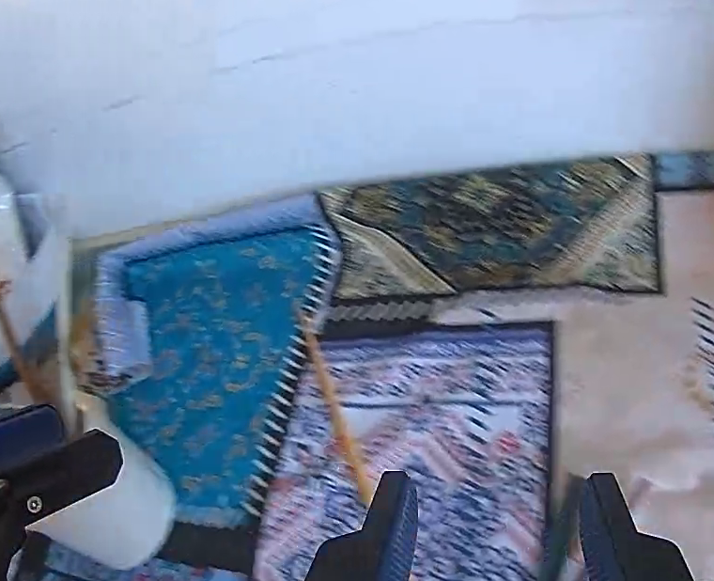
the surface at x=281, y=242 depth (from camera) (cm):
48
closer to camera (the surface at x=124, y=359 vs the surface at x=109, y=196):
surface at x=124, y=359
lens-to-surface at x=503, y=366 distance (cm):
35
range the surface at x=174, y=397 to the surface at x=236, y=73 (cm):
24
